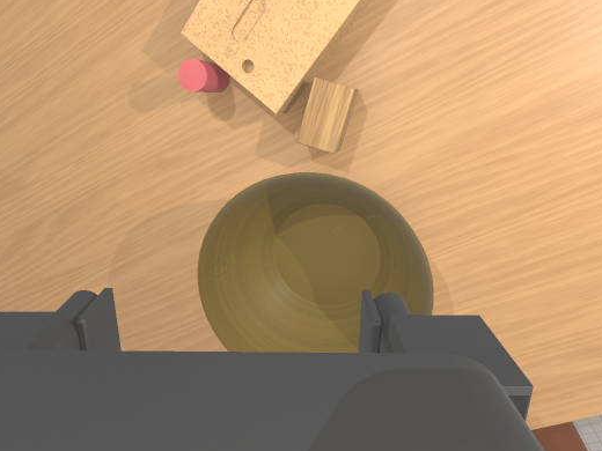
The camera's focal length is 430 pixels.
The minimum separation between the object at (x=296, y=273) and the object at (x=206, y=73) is 91mm.
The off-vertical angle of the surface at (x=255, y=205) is 27°.
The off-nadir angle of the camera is 20°.
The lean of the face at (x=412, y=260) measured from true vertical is 26°.
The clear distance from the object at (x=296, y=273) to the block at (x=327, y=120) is 23mm.
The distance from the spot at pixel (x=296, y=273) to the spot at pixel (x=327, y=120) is 146mm.
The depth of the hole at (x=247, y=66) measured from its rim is 7mm.
